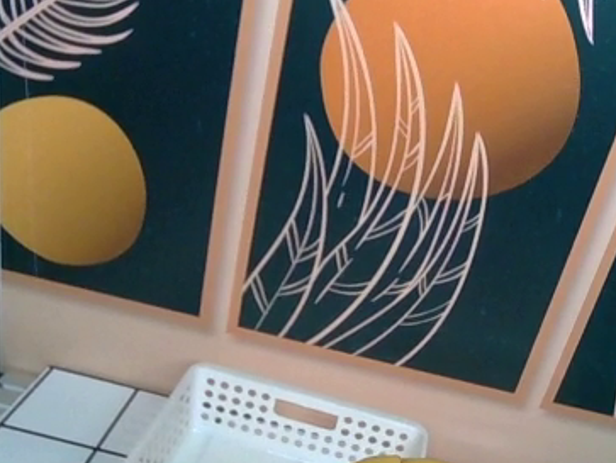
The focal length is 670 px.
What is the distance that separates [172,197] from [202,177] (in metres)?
0.04

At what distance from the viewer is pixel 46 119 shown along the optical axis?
0.67 m

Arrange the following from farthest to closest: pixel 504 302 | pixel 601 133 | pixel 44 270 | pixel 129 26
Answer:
pixel 44 270 > pixel 504 302 > pixel 129 26 > pixel 601 133

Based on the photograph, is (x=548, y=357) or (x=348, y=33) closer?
(x=348, y=33)

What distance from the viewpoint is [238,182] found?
0.66 metres

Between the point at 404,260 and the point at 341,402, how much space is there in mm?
163

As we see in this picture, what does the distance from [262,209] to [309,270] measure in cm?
7.9

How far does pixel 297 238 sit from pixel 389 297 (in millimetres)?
111

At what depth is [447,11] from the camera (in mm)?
563

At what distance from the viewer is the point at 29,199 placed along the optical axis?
2.330 feet

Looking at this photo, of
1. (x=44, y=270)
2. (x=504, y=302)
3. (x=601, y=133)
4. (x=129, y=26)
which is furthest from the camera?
(x=44, y=270)

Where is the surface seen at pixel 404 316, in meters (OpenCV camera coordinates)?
(0.101, 0.088, 0.688)

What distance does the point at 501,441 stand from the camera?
0.73m

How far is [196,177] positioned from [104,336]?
22.6 centimetres

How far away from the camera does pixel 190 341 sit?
2.448 ft

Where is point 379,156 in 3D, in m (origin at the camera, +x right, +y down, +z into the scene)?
(0.067, -0.069, 0.625)

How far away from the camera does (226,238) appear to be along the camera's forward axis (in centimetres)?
68.8

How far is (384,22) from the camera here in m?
0.58

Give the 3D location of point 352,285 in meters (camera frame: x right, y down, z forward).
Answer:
(0.046, 0.056, 0.685)

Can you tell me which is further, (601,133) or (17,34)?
(17,34)

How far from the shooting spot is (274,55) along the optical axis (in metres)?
0.61

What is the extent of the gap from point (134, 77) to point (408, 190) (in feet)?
0.89

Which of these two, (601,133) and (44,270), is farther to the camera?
(44,270)
